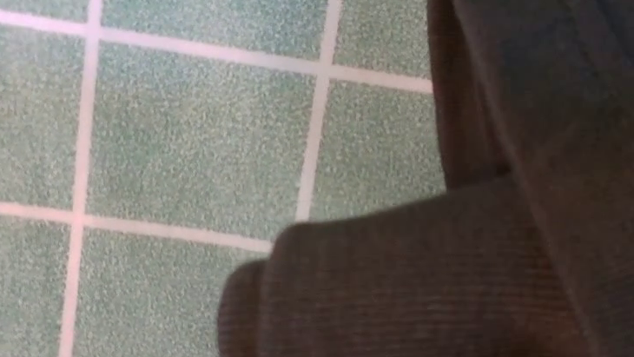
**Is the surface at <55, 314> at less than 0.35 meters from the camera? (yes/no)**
Yes

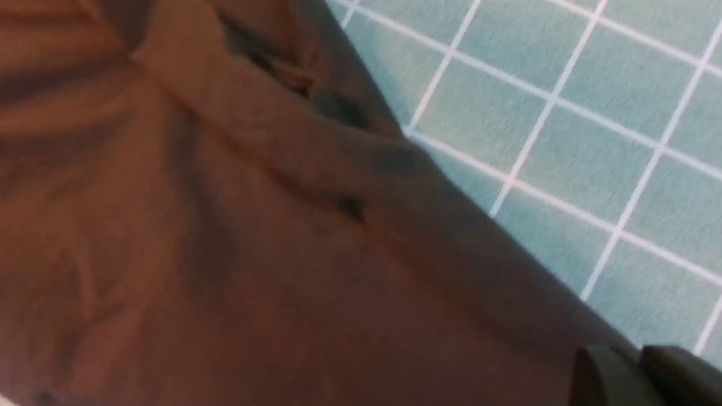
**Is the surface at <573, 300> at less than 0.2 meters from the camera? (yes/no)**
No

